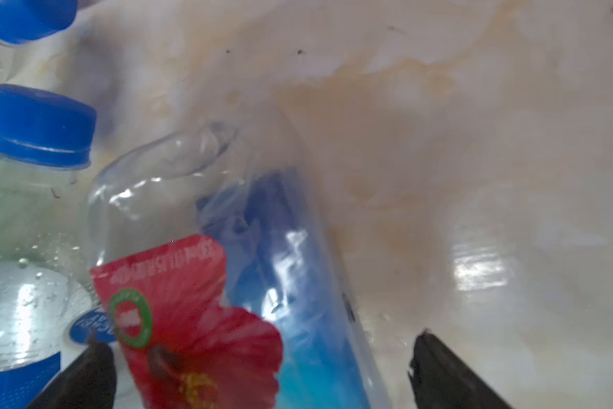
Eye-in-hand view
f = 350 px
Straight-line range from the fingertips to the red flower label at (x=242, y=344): 2.4cm.
